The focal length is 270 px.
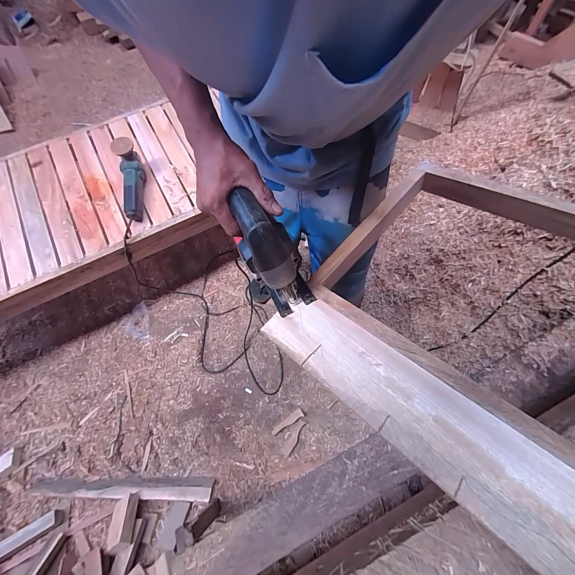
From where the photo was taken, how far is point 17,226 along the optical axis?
942 mm

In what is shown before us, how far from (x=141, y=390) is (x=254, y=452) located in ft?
1.653

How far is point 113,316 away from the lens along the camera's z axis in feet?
3.979

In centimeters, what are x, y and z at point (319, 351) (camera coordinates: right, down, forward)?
(4.9, 9.5, 40.6)

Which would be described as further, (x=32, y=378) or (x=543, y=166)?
(x=32, y=378)

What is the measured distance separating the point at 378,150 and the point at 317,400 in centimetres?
88.3

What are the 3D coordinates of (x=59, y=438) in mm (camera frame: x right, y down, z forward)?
(-822, 547, 980)

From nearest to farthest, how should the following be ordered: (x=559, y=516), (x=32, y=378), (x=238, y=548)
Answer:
(x=559, y=516) < (x=238, y=548) < (x=32, y=378)

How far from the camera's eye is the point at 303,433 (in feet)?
3.199

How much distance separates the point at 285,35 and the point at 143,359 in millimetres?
1203

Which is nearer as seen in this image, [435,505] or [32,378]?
[435,505]

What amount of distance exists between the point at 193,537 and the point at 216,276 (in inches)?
35.54

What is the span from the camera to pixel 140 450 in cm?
95.8

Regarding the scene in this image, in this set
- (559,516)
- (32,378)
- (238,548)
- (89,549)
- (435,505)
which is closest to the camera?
(559,516)

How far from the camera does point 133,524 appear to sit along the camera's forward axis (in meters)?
0.783

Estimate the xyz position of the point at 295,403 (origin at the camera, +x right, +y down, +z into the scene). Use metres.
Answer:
(0.030, 0.438, 1.027)

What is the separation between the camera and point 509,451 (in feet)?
0.967

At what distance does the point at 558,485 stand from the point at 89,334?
1.449 metres

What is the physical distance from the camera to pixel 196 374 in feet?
3.562

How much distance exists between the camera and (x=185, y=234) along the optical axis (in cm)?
100.9

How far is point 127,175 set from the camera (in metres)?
0.942

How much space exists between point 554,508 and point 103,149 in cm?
148.8

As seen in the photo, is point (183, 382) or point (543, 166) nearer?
point (543, 166)
